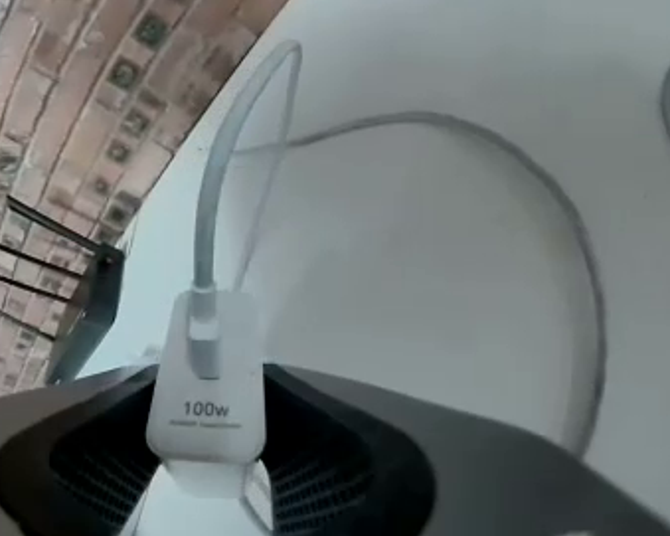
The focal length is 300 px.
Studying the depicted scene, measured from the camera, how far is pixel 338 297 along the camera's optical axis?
14.1 cm

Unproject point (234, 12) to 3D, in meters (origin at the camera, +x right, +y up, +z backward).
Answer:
(-0.120, 0.377, -0.330)

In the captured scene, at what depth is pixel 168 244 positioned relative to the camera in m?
0.302

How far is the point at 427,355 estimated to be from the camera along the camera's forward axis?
0.110 metres

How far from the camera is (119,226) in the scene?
1.561 feet

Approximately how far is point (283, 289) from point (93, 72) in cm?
45.3

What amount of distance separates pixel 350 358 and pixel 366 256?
0.045 metres

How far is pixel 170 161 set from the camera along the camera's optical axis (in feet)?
1.452

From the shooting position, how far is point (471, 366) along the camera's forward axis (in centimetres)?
10.0

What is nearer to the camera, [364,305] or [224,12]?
[364,305]

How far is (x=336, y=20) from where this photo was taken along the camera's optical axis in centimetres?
23.6

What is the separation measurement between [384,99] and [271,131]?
4.46 inches

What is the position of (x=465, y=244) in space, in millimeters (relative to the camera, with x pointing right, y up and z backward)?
(49, 8, -116)

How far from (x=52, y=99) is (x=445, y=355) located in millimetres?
564

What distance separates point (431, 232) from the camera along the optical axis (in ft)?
0.412

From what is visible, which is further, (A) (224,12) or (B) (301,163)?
(A) (224,12)

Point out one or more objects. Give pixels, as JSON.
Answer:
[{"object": "white charger", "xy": [208, 416]}]

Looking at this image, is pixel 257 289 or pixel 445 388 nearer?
pixel 445 388
